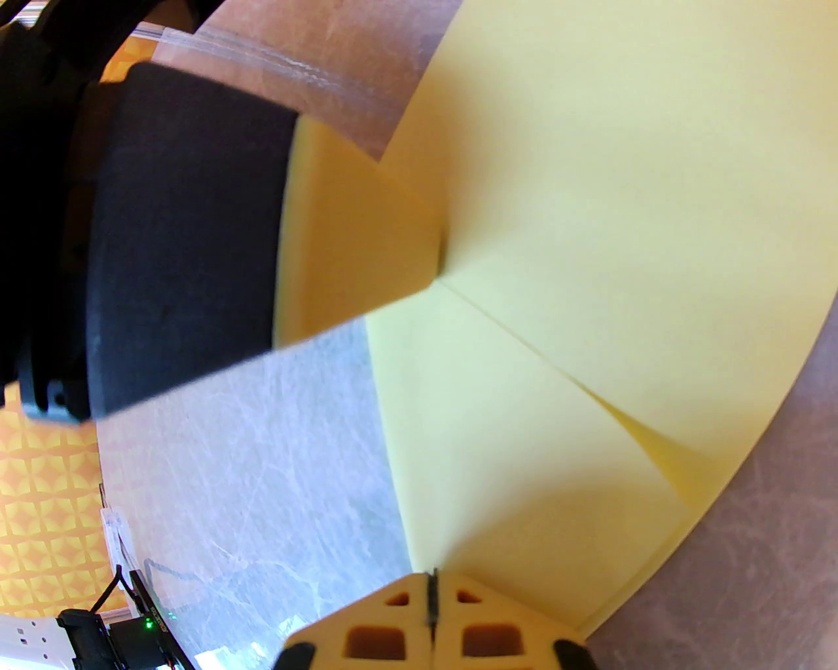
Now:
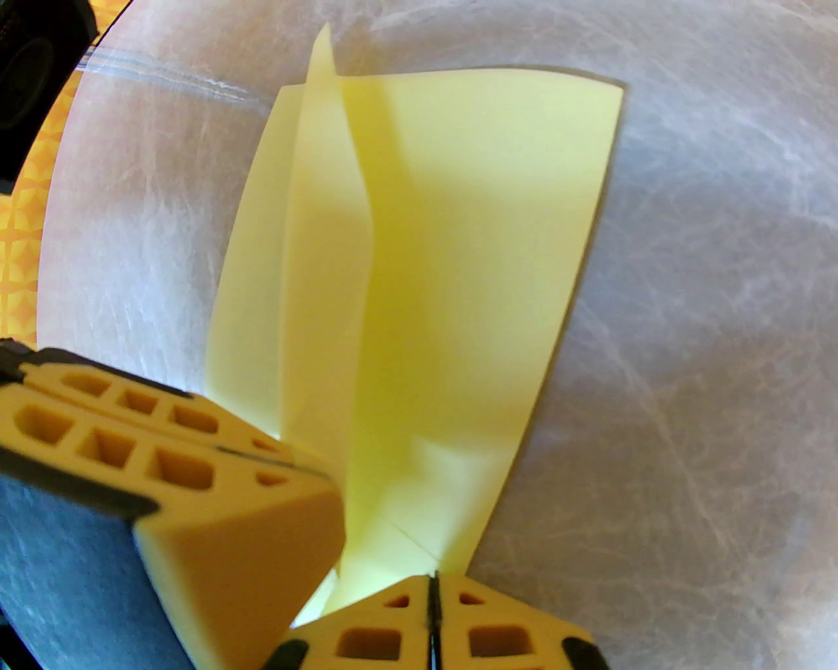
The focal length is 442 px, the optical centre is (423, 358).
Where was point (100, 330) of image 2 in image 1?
hidden
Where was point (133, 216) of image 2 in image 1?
hidden
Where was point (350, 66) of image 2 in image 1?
out of view
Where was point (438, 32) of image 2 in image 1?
out of view
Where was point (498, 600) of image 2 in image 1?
on the gripper
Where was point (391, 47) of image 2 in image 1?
out of view
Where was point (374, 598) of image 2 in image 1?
on the gripper
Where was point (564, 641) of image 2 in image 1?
on the gripper
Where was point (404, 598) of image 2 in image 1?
on the gripper
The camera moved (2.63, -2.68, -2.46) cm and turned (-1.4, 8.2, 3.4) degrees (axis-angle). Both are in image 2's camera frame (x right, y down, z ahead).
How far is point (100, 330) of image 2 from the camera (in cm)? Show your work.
Match in image 1: hidden, so can't triangulate
Depth by eye: about 20.2 cm
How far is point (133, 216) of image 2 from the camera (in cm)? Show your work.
Match in image 1: hidden, so can't triangulate
Depth by eye: about 17.0 cm
